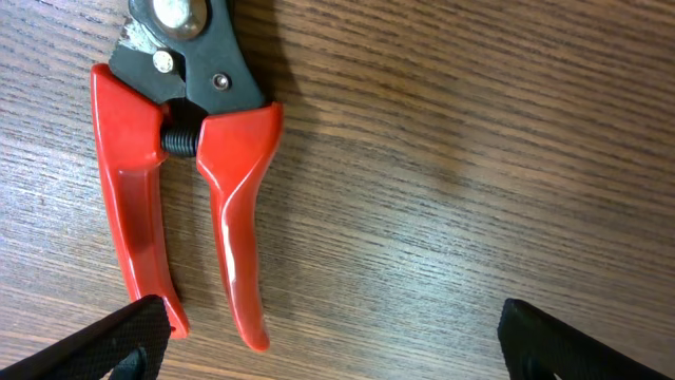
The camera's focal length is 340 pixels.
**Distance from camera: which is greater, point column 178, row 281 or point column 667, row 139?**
point column 178, row 281

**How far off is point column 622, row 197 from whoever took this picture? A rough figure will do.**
12 cm

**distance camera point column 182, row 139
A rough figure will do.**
9 cm

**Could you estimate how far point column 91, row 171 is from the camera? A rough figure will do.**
11 cm

